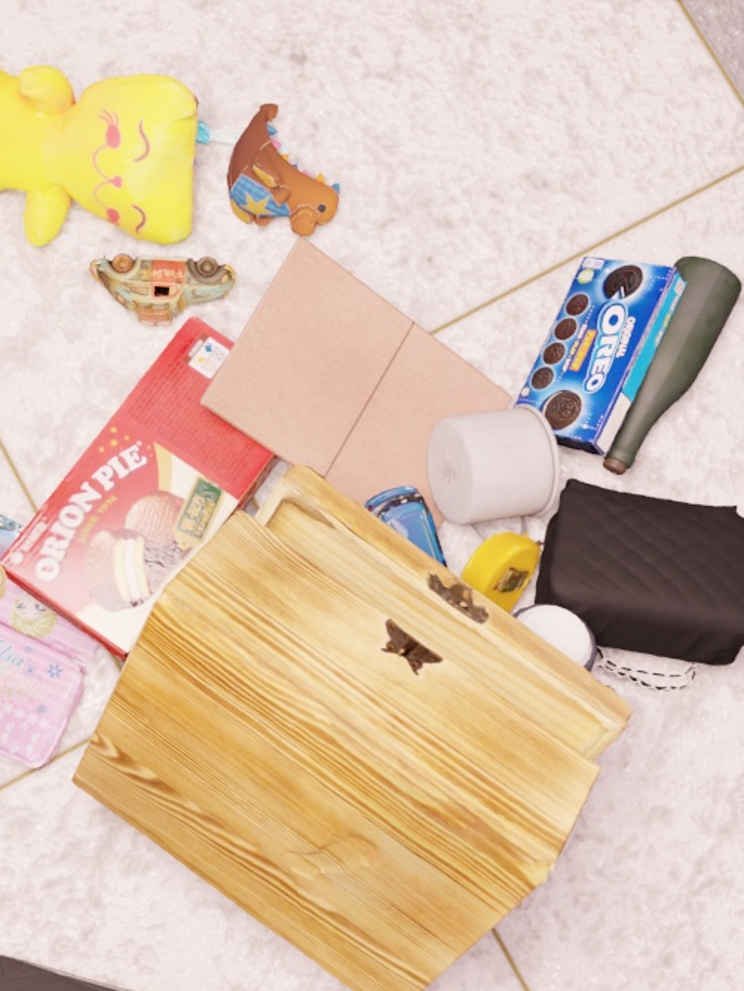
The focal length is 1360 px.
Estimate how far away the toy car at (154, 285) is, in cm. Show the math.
Opposite edges: (92, 274), (235, 279)
Real span ~ 11.0 cm
Span in the image = sqrt((235 - 92)**2 + (279 - 274)**2) = 143 px
Distance = focal length * real span / span in the image = 1360 * 11.0 / 143 = 104.6 cm
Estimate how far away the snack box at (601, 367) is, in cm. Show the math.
Opposite edges: (649, 263), (562, 445)
Real span ~ 15.1 cm
Span in the image = sqrt((649 - 562)**2 + (445 - 263)**2) = 202 px
Distance = focal length * real span / span in the image = 1360 * 15.1 / 202 = 101.7 cm
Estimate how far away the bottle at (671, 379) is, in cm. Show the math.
Opposite edges: (700, 257), (622, 474)
Real span ~ 17.5 cm
Span in the image = sqrt((700 - 622)**2 + (474 - 257)**2) = 231 px
Distance = focal length * real span / span in the image = 1360 * 17.5 / 231 = 103.0 cm
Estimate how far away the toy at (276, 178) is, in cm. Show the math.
Opposite edges: (254, 113), (330, 220)
Real span ~ 10.2 cm
Span in the image = sqrt((330 - 254)**2 + (220 - 113)**2) = 131 px
Distance = focal length * real span / span in the image = 1360 * 10.2 / 131 = 105.9 cm
